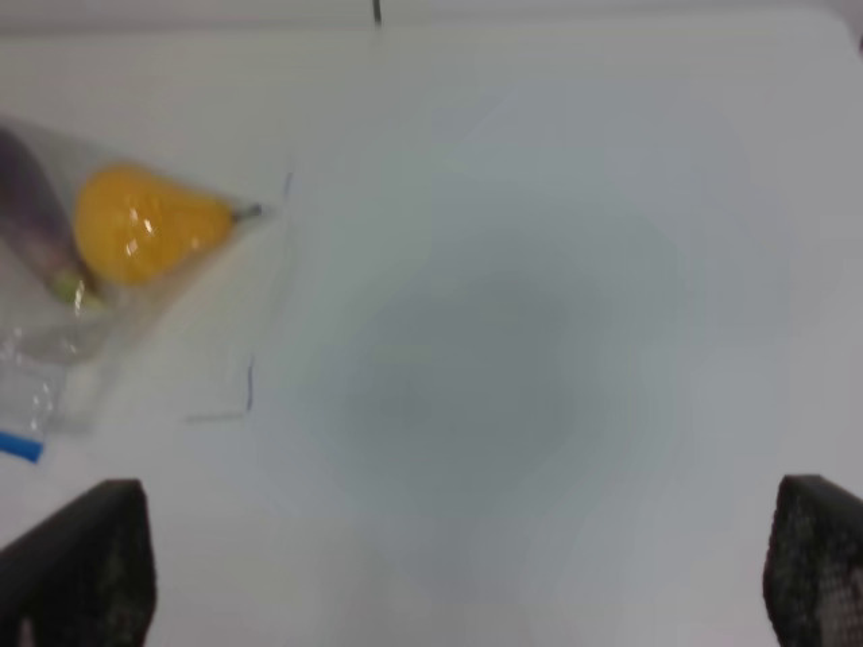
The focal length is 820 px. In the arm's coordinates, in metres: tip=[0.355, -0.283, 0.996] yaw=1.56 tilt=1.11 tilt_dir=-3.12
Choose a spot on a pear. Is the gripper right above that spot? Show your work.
Pear: at (142, 223)
Going straight down, the gripper lands: below the picture
Gap right in the picture ≈ -0.176 m
Gap up in the picture ≈ 0.308 m
Picture right, in the arm's axes = (cos(yaw), sin(yaw)) = (cos(1.56), sin(1.56)) = (0.011, 1.000)
Picture up, in the arm's axes = (-sin(yaw), cos(yaw)) = (-1.000, 0.011)
Move = gap right × picture right + gap up × picture up = -0.176 × (0.011, 1.000) + 0.308 × (-1.000, 0.011) = (-0.310, -0.173) m
Goal = tip + move = (0.355, -0.283) + (-0.310, -0.173) = (0.045, -0.456) m
Distance to move = √((-0.310)² + (-0.173)²) = 0.355 m
Lined up (within 0.02 m)? 0.355 ≥ 0.02, so no
